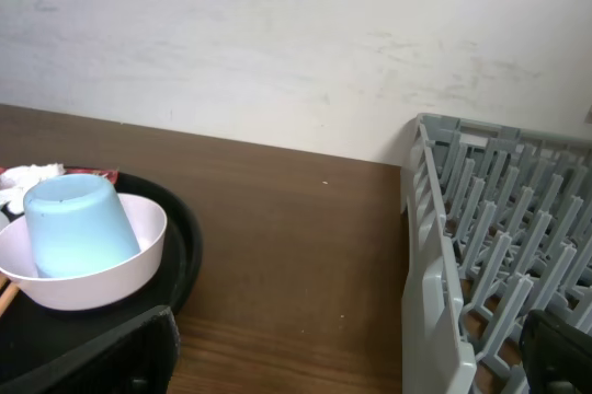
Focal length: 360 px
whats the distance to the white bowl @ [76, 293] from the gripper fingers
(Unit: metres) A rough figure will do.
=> 0.27 metres.
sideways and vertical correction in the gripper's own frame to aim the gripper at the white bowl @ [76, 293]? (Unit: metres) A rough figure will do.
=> Move the gripper 0.21 metres to the left and 0.11 metres down.
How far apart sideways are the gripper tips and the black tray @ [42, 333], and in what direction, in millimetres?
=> Something like 228 millimetres to the left.
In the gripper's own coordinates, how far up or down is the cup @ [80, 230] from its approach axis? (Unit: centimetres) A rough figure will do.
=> The up/down move of the end effector in its own frame that lines it up with the cup @ [80, 230] is 6 centimetres down.
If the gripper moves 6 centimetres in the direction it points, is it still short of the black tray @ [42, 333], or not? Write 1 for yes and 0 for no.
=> 1
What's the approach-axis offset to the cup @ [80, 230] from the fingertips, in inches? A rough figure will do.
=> Roughly 6 inches.
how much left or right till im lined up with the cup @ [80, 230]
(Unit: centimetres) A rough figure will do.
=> Approximately 20 centimetres to the left.
